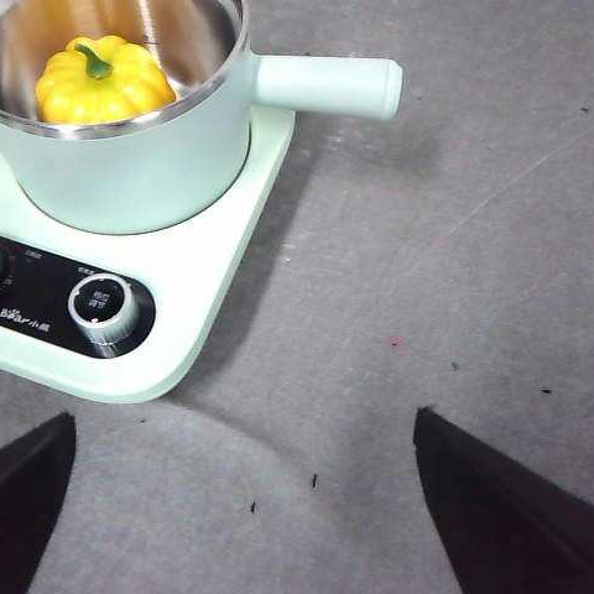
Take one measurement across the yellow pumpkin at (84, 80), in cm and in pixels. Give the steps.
Actual span ≈ 7.4 cm
Endpoints: (35, 86), (163, 72)
Apparent span = √((163 - 35)² + (86 - 72)²) = 129 px
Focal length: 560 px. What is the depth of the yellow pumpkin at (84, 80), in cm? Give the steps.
Distance = focal length × actual span / apparent span = 560 × 7.4 / 129 = 32.1 cm
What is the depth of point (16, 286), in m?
0.316
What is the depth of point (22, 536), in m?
0.099
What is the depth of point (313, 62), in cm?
30.6
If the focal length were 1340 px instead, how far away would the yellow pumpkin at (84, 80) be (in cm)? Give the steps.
Distance = focal length × actual span / apparent span = 1340 × 7.4 / 129 = 76.9 cm
